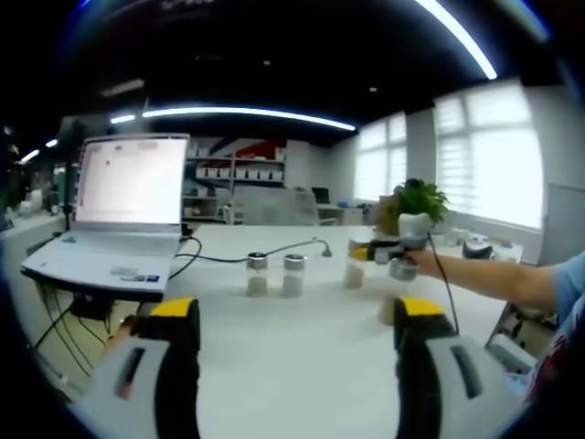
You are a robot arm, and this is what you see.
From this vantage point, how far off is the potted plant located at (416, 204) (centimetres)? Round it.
I'd estimate 94 centimetres.
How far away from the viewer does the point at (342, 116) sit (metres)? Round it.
3.98 metres or so.
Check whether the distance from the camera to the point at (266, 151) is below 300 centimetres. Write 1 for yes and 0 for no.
0
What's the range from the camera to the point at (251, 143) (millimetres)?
It's about 5033 millimetres away.
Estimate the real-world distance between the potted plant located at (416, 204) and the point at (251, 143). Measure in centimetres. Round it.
Around 497 centimetres.
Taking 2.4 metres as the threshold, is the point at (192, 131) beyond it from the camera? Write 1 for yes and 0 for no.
1
